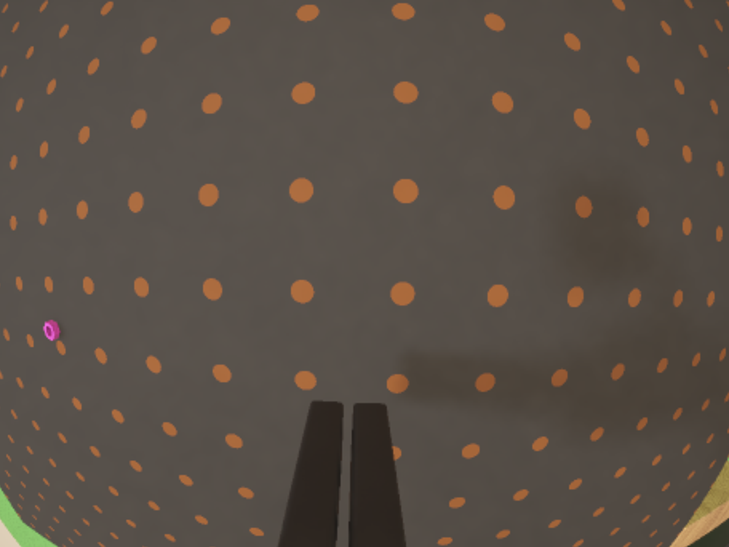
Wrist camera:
the nut relative to the jaws, all three axes please
Answer in centimeters. -> left 16.4 centimetres; up 0.8 centimetres; forward 4.3 centimetres
Depth estimate for the surface at (x=712, y=167), please. Answer in centimeters. -> approximately 9.8 centimetres
For the surface at (x=242, y=288), give the up-or-down offset from the gripper's boresight in the wrist image. Answer in centimeters. -> up 3.2 centimetres
How far apart are the fingertips and the surface at (x=128, y=141) (centimeters)? -> approximately 14.4 centimetres
how to center the jaws on the surface at (x=712, y=167)? left or right, up or down, how much
Answer in centimeters. -> right 19.5 centimetres; up 10.2 centimetres
